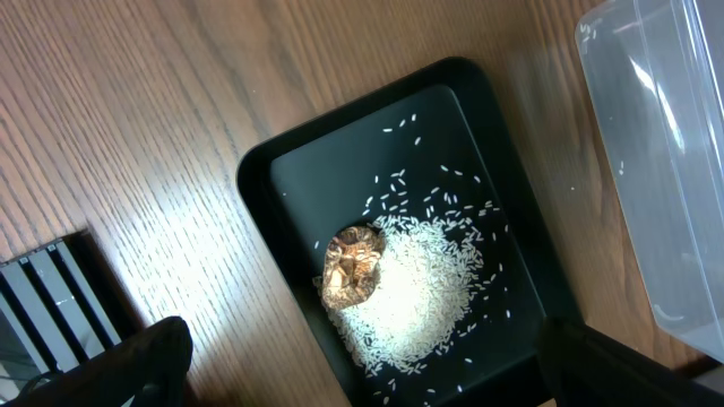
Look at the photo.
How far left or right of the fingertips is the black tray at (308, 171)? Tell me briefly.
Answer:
43 millimetres to the left or so.
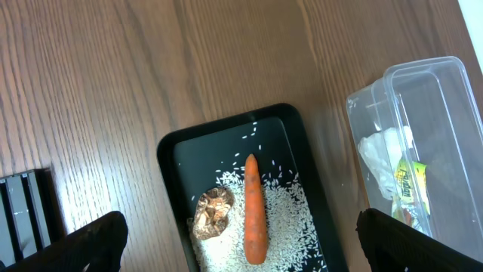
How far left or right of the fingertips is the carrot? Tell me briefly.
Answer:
16 millimetres to the right or so.
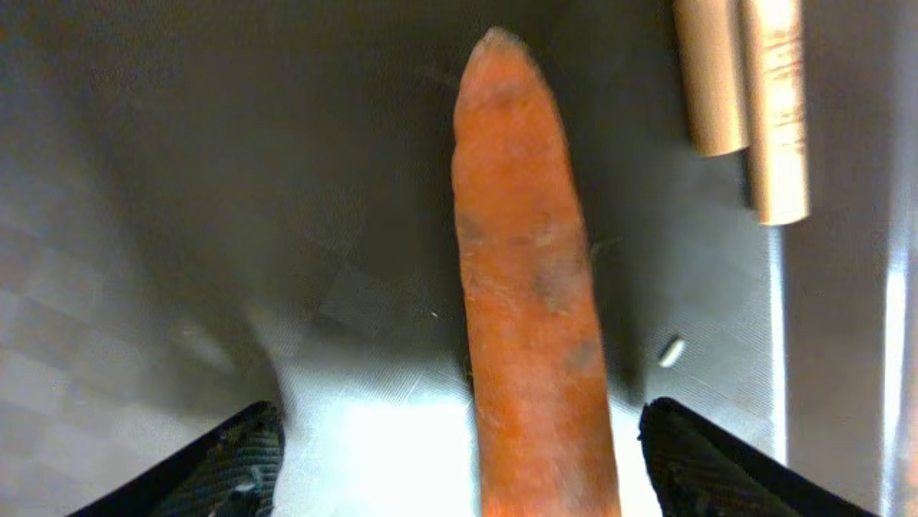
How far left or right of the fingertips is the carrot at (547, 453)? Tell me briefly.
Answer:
16 millimetres to the right or so.
